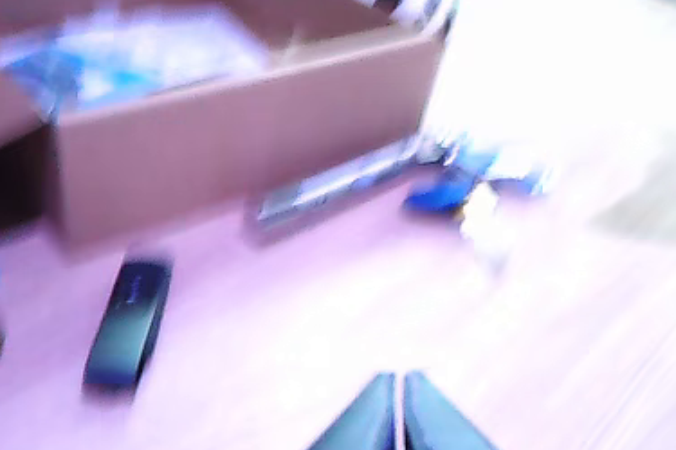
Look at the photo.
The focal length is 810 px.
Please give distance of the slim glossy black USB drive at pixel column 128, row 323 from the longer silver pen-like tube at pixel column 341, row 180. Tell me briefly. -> Just about 0.127 meters.
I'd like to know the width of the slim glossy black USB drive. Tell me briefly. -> It's about 0.020 meters across.
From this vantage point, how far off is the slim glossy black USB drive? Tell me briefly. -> That's 0.283 meters.
